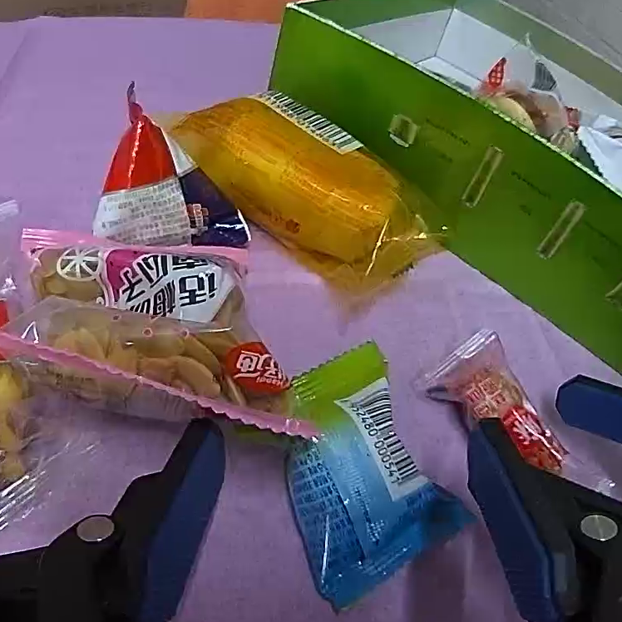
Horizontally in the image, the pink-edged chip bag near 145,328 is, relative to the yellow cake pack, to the left.
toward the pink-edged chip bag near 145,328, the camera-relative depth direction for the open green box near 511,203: closer
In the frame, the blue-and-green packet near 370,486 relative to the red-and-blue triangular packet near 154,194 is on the right.
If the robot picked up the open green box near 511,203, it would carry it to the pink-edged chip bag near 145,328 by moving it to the left in the frame.
